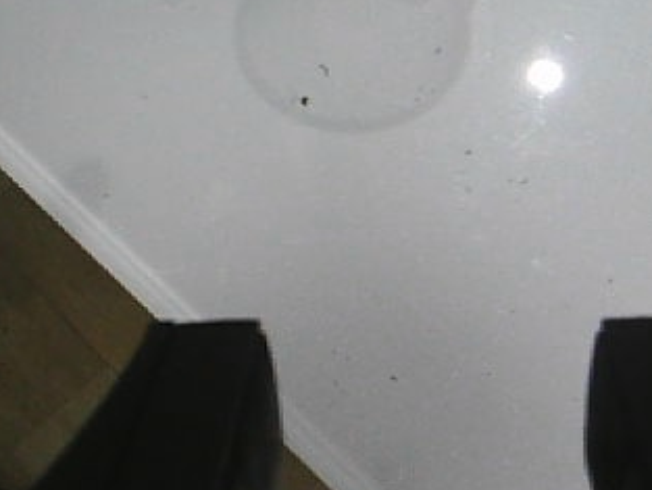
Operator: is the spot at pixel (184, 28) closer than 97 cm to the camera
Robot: Yes
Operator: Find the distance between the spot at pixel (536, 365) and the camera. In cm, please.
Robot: Its depth is about 34.9 cm.
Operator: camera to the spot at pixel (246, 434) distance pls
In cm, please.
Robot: I'd say 10.0 cm.
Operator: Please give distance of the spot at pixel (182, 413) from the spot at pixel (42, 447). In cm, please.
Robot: Around 112.3 cm, point to point.
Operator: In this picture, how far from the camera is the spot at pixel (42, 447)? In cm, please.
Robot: I'd say 116.5 cm.
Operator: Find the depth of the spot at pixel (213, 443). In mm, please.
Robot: It's roughly 93 mm from the lens.
